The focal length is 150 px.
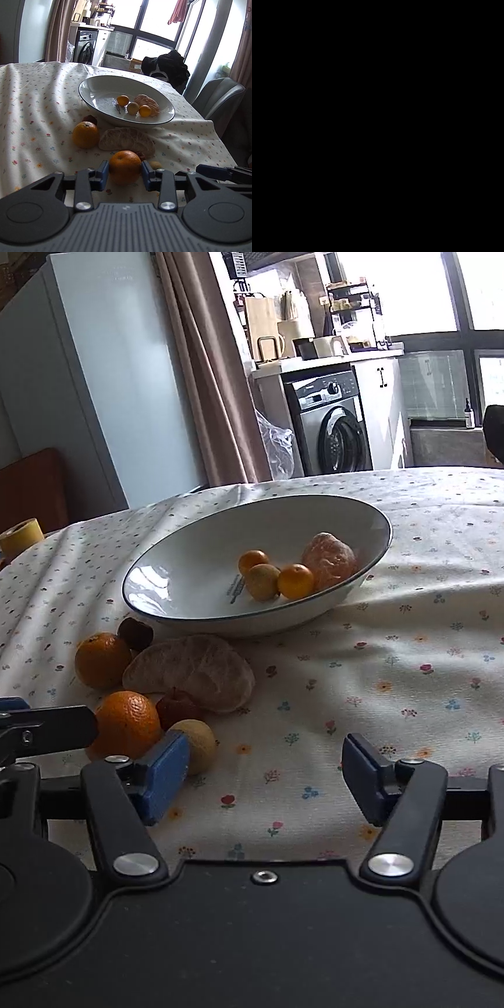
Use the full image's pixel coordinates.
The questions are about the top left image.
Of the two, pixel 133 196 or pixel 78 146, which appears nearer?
pixel 133 196

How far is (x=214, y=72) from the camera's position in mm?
1128

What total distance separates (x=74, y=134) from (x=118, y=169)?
90 mm

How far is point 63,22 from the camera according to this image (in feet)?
3.015

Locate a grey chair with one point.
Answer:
(220, 96)

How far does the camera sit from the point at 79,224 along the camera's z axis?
0.046 metres

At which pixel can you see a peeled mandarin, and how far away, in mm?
[146,102], 324 mm

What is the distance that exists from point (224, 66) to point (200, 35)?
676mm

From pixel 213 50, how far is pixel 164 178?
1.393 metres

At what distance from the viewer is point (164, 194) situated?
6.8 cm

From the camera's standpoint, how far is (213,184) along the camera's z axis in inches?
2.82

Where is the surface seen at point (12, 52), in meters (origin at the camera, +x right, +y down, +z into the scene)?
(-0.779, -0.513, 0.662)

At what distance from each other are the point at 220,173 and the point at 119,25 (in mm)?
3025

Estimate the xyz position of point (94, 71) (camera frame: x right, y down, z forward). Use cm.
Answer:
(-11.2, -19.6, 48.3)

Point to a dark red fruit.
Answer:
(90, 118)

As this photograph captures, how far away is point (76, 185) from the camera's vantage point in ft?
0.248

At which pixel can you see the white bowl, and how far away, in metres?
(96, 93), 0.316 metres

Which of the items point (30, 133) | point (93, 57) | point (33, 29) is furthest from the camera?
point (93, 57)

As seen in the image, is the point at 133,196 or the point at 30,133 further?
the point at 30,133

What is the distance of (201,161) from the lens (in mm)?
246

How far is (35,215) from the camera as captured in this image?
44 millimetres
